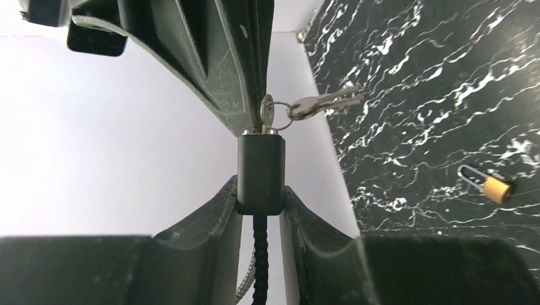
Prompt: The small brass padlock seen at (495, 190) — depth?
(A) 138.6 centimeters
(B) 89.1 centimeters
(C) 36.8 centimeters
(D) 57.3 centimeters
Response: C

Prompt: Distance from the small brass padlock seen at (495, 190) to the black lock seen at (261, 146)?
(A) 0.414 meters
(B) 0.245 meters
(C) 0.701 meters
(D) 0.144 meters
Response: A

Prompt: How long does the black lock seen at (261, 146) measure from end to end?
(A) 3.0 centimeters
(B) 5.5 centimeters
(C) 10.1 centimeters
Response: A

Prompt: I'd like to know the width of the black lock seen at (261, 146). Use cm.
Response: 1.7 centimeters

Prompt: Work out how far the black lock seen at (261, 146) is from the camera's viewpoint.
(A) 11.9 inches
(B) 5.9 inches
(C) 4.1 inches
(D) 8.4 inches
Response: C

